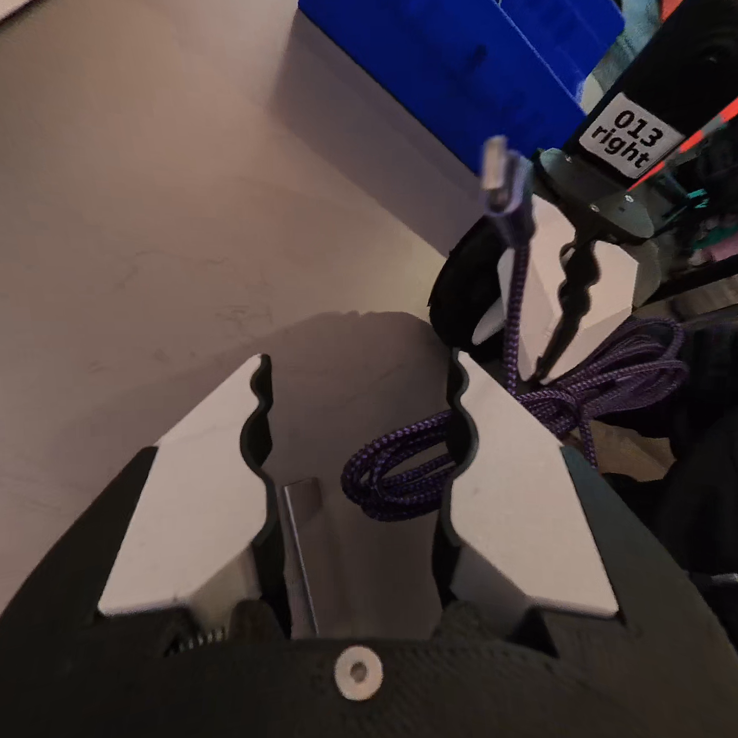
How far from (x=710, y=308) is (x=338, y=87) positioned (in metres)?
3.316

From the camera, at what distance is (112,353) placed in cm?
20.4

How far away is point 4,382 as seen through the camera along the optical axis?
0.584ft

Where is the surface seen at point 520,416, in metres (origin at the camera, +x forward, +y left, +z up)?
(0.100, -0.038, -0.013)

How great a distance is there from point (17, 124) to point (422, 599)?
35.8cm

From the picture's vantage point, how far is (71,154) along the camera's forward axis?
220mm

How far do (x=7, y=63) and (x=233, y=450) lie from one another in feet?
0.887

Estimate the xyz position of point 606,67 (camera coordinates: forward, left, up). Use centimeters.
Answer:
(278.6, -153.9, 194.3)

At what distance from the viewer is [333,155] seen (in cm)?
32.2

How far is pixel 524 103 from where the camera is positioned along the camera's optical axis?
344 millimetres

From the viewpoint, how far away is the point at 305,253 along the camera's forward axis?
0.932ft

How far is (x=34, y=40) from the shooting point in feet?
0.743

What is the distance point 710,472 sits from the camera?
1.091ft

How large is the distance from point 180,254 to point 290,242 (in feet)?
0.241

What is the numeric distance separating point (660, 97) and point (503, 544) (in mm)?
230

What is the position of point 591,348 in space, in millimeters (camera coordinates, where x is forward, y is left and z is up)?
(160, -87, 7)

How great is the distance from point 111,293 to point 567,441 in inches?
17.38

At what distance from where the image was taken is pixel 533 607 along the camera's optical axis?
5.8 cm
